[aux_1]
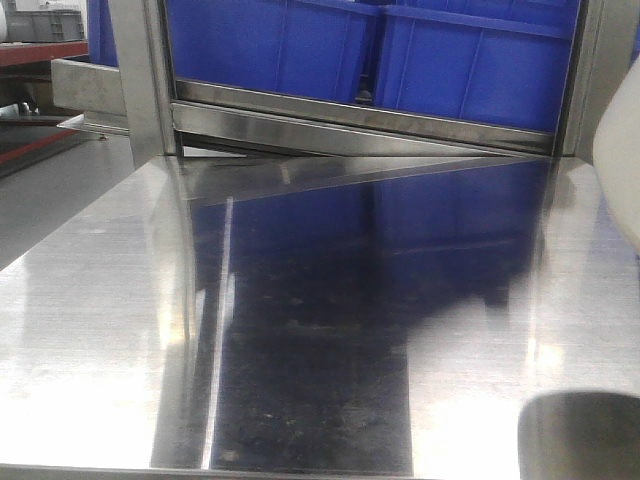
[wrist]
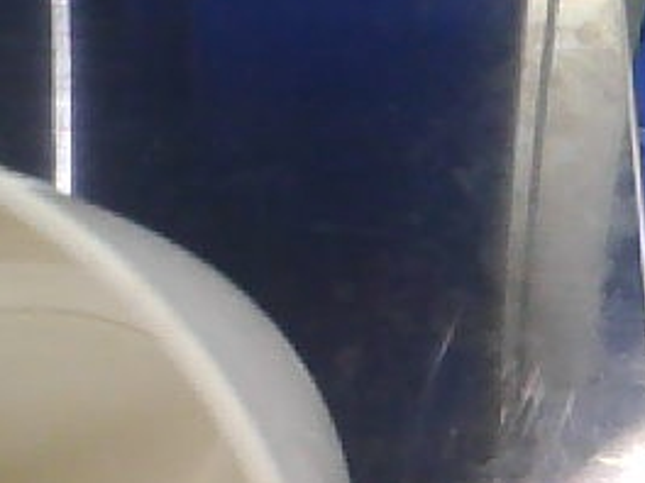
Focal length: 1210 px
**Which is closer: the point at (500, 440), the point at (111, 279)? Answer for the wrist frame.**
point at (111, 279)

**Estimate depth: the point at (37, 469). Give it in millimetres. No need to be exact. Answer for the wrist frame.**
167

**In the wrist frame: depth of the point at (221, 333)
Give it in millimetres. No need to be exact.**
107

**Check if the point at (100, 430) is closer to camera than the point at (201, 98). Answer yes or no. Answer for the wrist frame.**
yes

